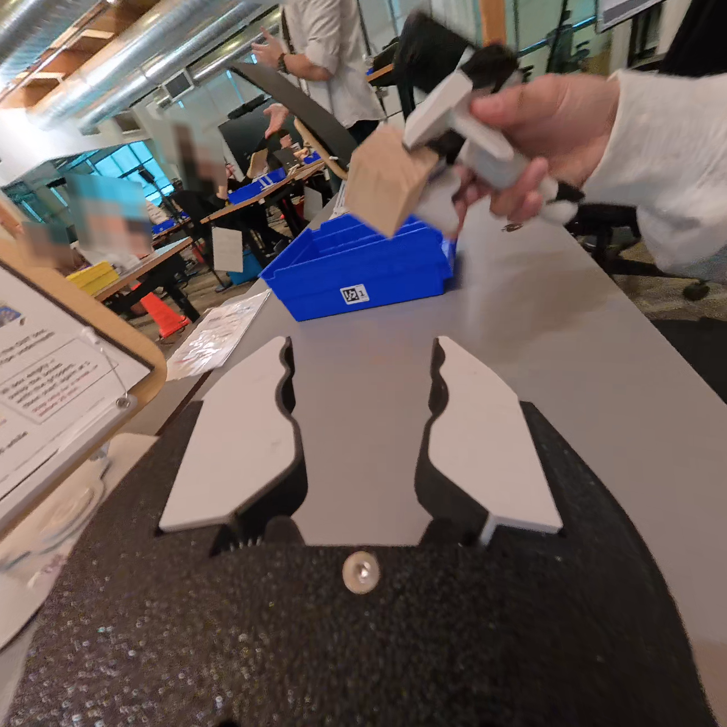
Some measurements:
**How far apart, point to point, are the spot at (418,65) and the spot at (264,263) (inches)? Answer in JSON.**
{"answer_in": 136.2}

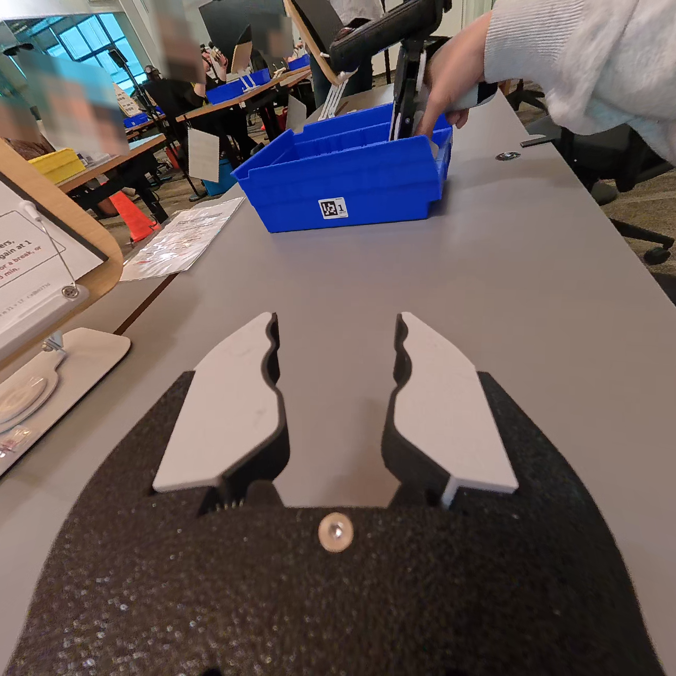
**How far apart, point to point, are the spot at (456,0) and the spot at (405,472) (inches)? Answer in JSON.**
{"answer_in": 280.9}

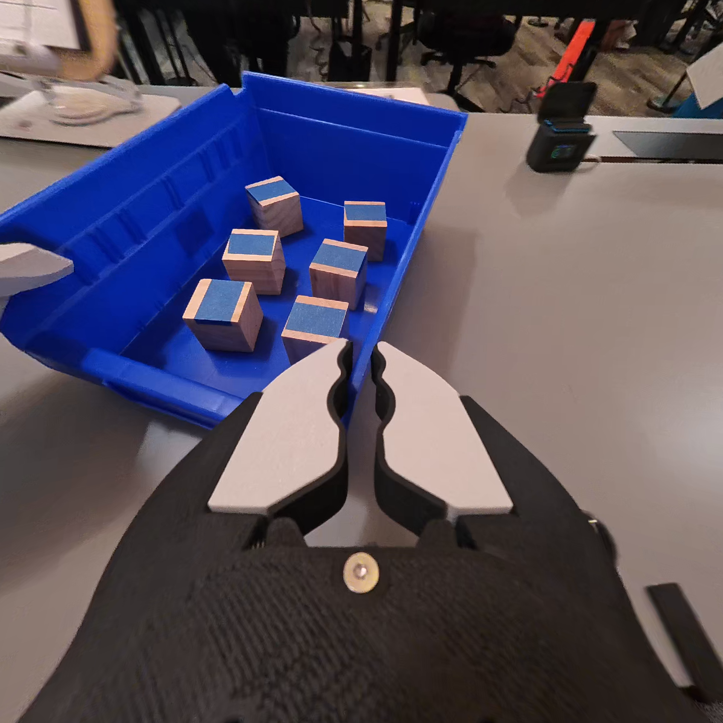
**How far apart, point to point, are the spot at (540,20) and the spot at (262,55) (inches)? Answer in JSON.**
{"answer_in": 174.5}

